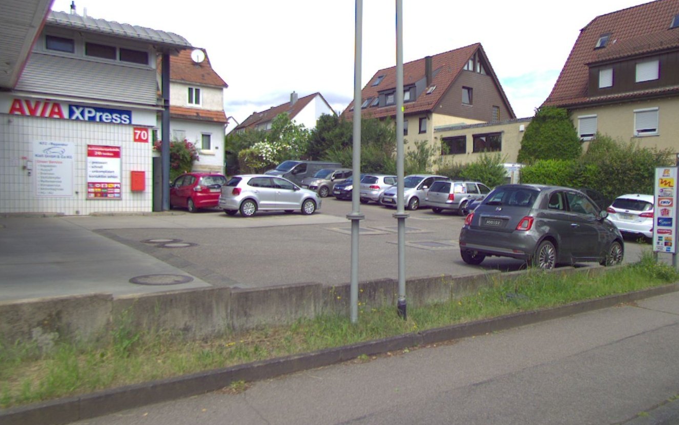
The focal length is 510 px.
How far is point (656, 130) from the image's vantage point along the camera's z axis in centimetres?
2768

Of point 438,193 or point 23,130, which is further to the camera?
point 438,193

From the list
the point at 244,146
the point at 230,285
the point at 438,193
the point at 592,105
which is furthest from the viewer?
the point at 244,146

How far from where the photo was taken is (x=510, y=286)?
685cm

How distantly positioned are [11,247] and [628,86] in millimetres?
30623

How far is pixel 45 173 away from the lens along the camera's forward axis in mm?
16452

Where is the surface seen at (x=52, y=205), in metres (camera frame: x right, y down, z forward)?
(-9.25, -0.21, 16.61)

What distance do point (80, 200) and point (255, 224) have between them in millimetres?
6660

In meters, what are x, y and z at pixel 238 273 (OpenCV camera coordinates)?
(-1.28, 0.75, 6.55)

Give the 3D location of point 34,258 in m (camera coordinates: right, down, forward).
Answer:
(-4.21, 0.61, 7.10)

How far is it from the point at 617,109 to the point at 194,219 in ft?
82.6

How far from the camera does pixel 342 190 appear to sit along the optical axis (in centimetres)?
2738

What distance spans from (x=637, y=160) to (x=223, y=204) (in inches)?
614

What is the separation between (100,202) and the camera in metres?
17.4

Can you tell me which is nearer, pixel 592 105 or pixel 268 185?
pixel 268 185

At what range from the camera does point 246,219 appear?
16.3 m

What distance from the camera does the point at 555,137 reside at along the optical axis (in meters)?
31.4

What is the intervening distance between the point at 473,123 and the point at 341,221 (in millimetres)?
24569

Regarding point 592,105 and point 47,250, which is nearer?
point 47,250

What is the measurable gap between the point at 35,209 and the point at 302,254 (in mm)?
11923

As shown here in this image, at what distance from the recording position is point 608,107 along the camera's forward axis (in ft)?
97.1

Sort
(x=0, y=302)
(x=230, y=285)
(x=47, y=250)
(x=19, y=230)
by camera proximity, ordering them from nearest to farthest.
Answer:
(x=0, y=302) → (x=230, y=285) → (x=47, y=250) → (x=19, y=230)

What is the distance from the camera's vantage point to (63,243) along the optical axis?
28.9 ft
